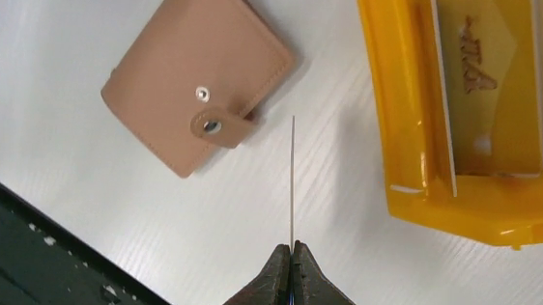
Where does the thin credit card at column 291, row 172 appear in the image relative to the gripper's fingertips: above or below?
Above

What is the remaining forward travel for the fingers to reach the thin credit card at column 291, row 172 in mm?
81 mm

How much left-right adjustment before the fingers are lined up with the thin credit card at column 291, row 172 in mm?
Left: 3 mm

